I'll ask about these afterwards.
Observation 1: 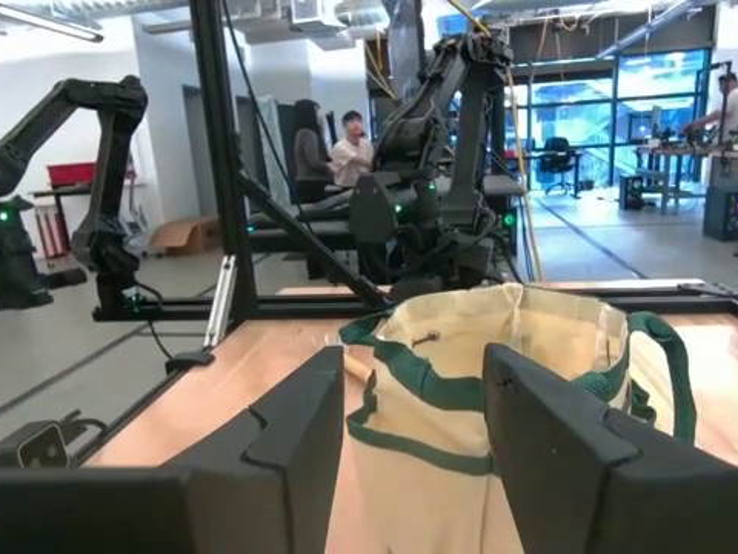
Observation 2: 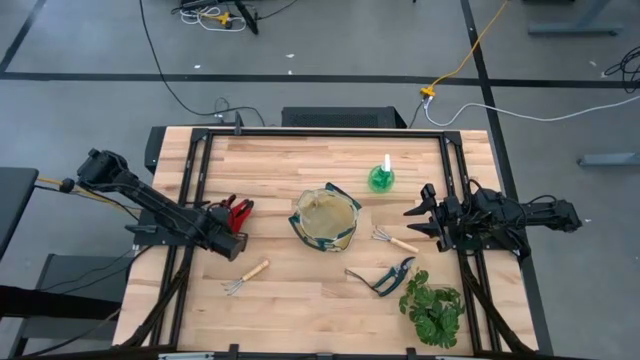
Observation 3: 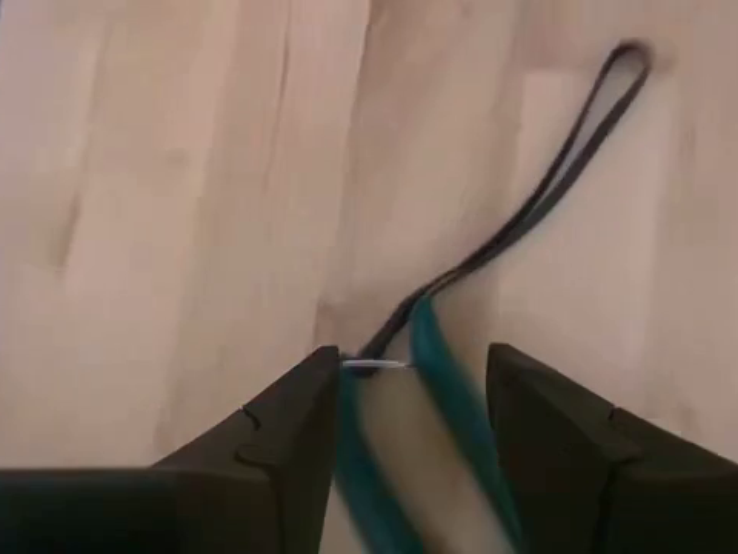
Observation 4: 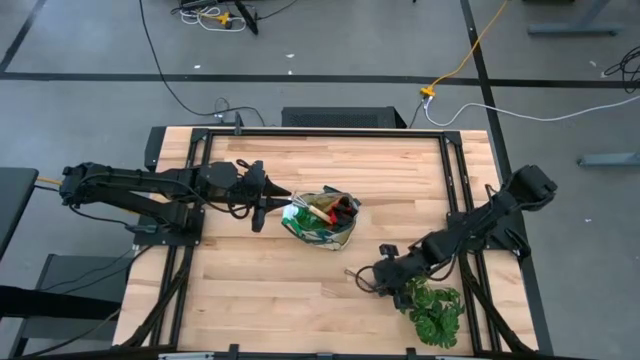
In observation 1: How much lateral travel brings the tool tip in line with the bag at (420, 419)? right: 0.6 in
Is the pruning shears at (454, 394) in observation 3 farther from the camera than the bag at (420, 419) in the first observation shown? no
